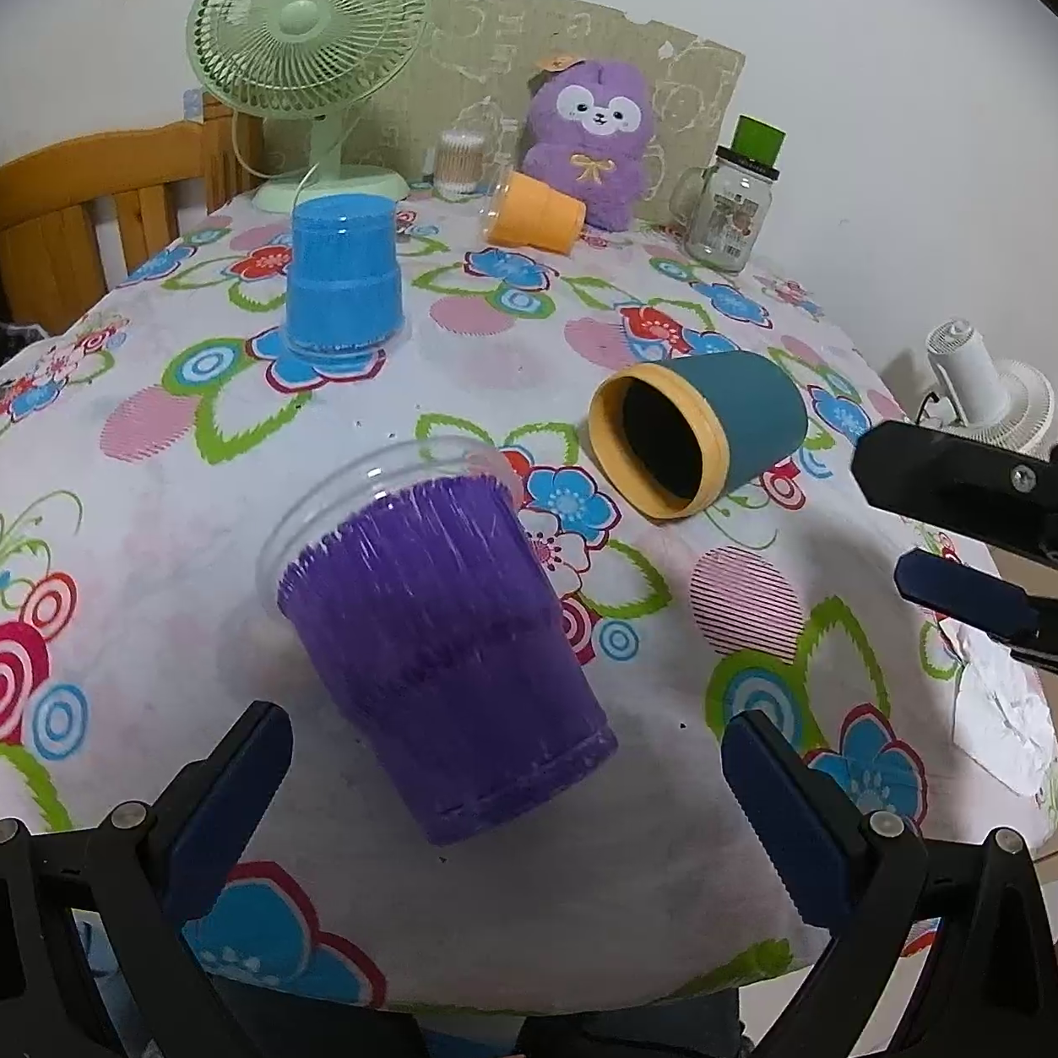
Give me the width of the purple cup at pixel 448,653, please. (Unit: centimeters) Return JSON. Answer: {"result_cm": 5.8}
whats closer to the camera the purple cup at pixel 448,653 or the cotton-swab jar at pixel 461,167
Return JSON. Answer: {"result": "purple cup"}
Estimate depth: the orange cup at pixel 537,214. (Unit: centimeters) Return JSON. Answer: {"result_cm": 35.8}
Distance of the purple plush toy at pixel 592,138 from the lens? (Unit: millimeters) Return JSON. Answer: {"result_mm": 404}
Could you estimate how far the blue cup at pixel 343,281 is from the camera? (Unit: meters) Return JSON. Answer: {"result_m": 0.220}
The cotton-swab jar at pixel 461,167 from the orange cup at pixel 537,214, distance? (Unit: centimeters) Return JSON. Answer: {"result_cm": 21.9}
